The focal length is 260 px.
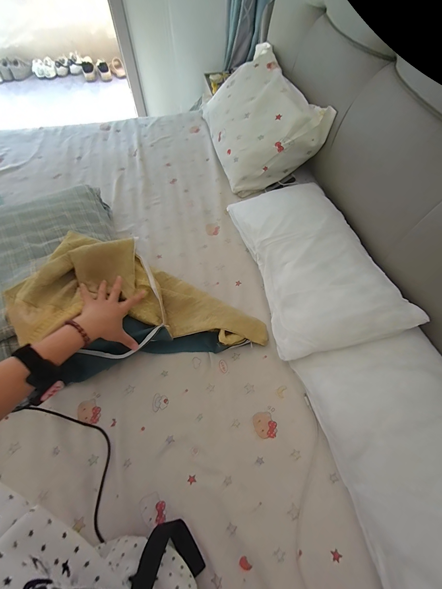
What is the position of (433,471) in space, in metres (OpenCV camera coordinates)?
(0.343, 0.286, 0.415)

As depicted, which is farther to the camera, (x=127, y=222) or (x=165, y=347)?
(x=127, y=222)

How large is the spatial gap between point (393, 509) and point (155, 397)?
0.471 m

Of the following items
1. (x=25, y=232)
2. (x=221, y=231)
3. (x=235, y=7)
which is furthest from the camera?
(x=235, y=7)

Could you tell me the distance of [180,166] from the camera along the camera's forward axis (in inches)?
38.57

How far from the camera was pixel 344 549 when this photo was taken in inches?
17.50

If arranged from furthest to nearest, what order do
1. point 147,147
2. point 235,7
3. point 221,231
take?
point 235,7 > point 147,147 > point 221,231

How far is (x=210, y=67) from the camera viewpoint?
1.342m

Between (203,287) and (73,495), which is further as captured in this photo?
(203,287)

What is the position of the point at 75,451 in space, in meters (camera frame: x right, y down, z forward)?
(-0.294, 0.317, 0.518)

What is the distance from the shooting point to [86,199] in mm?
734

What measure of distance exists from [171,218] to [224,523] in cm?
79.3

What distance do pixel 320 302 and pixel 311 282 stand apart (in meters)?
0.061

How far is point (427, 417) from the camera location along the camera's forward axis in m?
0.449

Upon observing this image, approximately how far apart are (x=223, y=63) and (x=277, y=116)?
34.39 inches

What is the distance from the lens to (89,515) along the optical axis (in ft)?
1.541

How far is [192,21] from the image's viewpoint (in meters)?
1.207

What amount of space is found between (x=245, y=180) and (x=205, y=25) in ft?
3.248

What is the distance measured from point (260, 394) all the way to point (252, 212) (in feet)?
1.669

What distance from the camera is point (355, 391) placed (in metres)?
0.502

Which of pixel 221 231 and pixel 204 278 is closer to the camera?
pixel 204 278

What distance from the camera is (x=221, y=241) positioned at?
80.3 cm

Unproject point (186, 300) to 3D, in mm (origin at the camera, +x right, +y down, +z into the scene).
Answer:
(-87, 16, 646)
